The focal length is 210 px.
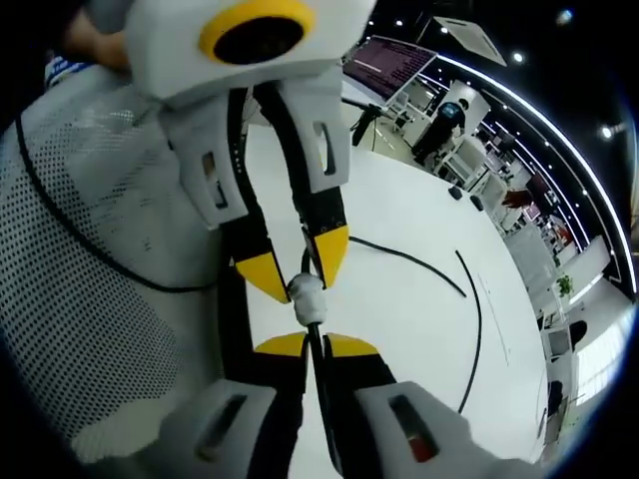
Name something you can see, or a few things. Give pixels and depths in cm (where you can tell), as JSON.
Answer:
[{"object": "black cable", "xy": [315, 352]}, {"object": "gland", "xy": [307, 291], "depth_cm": 11.9}]

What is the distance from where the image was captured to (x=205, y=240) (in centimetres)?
23.5

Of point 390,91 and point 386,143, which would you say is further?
point 386,143

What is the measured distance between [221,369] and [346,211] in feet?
1.031

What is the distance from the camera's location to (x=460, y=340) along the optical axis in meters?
0.297

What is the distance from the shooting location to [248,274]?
10.7cm

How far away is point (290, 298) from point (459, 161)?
3.169 m

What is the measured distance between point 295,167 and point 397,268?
291 millimetres

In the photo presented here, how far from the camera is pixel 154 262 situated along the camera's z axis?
187 millimetres

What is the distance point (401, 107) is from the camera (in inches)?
150.06

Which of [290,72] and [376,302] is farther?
[376,302]

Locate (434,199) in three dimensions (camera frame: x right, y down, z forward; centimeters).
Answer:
(37.2, -13.8, 59.7)

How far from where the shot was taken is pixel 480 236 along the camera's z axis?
62.5 centimetres

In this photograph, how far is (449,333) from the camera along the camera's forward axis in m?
0.297

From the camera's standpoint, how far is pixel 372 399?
0.170 ft

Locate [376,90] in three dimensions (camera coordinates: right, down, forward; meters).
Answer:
(0.164, -0.432, 0.470)

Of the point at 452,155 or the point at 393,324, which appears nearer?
the point at 393,324

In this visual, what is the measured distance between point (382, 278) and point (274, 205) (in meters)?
0.202
